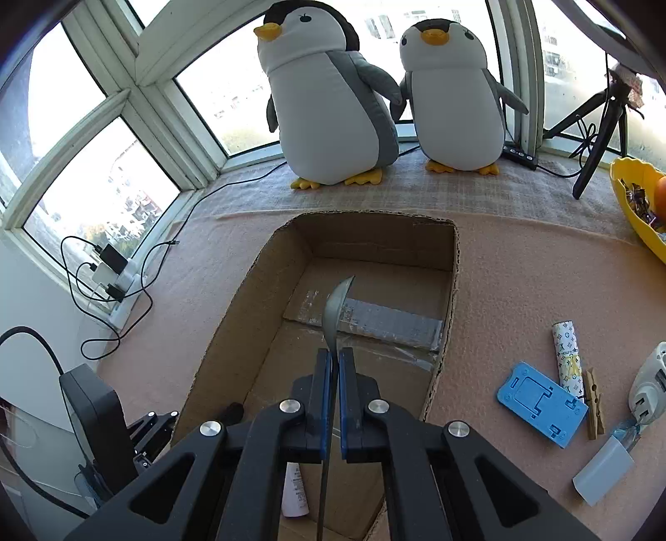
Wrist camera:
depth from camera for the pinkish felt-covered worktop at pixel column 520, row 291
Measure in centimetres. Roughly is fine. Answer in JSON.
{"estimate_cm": 19}

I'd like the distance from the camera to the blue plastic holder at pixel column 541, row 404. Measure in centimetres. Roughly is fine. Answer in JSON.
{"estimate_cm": 13}

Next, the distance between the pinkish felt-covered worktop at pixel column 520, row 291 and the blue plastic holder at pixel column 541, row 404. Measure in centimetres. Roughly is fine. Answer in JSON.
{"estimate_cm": 10}

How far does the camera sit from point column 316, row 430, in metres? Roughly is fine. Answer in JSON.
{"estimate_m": 0.07}

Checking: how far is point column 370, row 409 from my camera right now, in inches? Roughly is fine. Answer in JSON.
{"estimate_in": 3}

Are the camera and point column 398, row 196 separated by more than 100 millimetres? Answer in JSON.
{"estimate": true}

